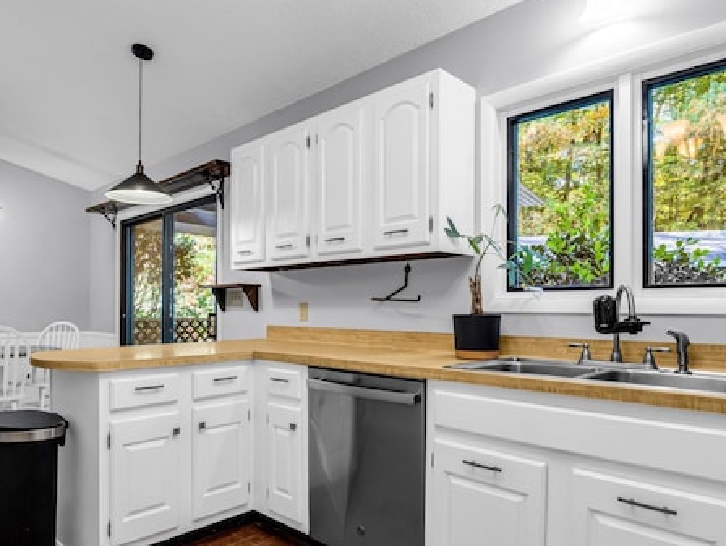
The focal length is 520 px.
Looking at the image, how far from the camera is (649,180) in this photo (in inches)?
87.9

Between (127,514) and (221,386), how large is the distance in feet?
2.26

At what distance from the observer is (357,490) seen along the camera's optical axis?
2.10m

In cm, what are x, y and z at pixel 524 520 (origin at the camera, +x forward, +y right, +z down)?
(165, 50, 79)

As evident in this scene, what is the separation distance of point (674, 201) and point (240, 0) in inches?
86.0

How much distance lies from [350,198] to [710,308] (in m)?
1.53

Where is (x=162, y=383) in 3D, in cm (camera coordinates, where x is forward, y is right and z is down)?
(223, -89, 49)

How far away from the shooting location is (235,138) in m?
3.95

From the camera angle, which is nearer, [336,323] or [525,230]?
[525,230]

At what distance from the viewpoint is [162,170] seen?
4.72 metres

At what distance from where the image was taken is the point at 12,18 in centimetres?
306

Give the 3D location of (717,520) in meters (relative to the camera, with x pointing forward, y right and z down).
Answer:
(1.34, 0.87, 0.62)

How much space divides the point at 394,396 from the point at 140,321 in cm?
387

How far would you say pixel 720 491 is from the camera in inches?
53.4

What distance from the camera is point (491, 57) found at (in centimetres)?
263

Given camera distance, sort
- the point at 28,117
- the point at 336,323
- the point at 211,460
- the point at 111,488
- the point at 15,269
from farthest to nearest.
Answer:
the point at 15,269 > the point at 28,117 > the point at 336,323 > the point at 211,460 > the point at 111,488

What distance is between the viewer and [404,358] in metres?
2.26

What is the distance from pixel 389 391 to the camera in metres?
2.01

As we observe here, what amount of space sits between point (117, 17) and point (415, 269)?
2156 mm

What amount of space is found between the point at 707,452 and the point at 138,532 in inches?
81.9

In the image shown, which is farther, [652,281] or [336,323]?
[336,323]

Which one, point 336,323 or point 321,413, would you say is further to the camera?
point 336,323

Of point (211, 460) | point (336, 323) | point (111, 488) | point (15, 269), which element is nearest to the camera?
point (111, 488)
